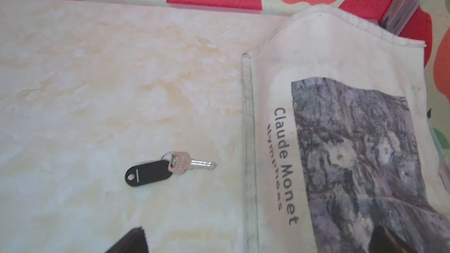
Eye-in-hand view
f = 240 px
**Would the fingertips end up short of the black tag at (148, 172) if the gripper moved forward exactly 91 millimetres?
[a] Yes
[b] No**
[a] Yes

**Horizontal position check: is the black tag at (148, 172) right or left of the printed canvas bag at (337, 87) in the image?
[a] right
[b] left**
[b] left

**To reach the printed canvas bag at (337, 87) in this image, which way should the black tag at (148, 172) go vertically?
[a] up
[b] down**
[a] up

